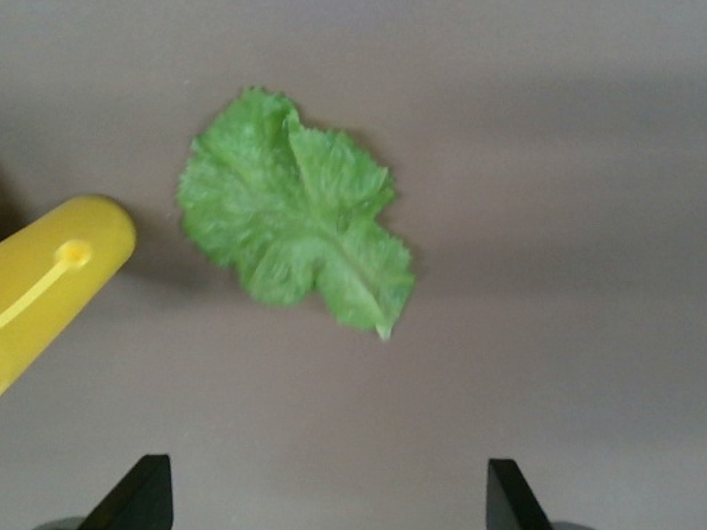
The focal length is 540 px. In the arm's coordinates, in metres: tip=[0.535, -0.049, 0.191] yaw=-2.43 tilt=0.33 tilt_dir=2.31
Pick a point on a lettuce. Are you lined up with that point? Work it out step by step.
Lettuce: pixel (297, 214)
Going straight down, the gripper lands at: (345, 251)
Offset right in the picture ≈ -0.027 m
Offset up in the picture ≈ 0.024 m
Picture right, in the arm's axes = (cos(yaw), sin(yaw)) = (cos(-2.43), sin(-2.43)) = (-0.757, -0.653)
Picture up, in the arm's axes = (-sin(yaw), cos(yaw)) = (0.653, -0.757)
Move = offset right × picture right + offset up × picture up = -0.027 × (-0.757, -0.653) + 0.024 × (0.653, -0.757) = (0.036, -0.001) m
Goal = tip + move = (0.535, -0.049) + (0.036, -0.001) = (0.571, -0.050) m
Distance to move = √(0.036² + (-0.001)²) = 0.036 m
Lined up (within 0.02 m)? 0.036 ≥ 0.02, so no
